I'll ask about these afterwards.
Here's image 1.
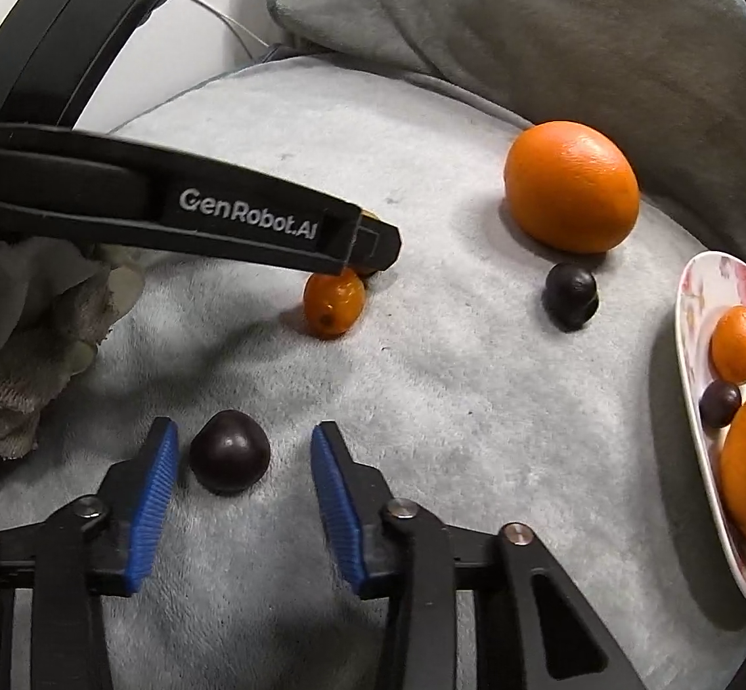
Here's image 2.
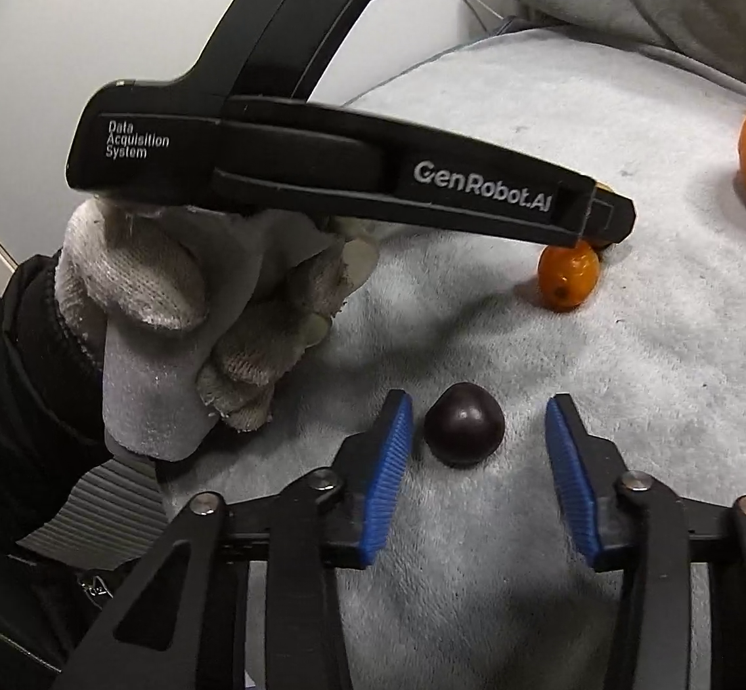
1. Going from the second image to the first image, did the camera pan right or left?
Right
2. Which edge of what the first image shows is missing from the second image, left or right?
Right
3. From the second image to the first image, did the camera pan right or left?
Right
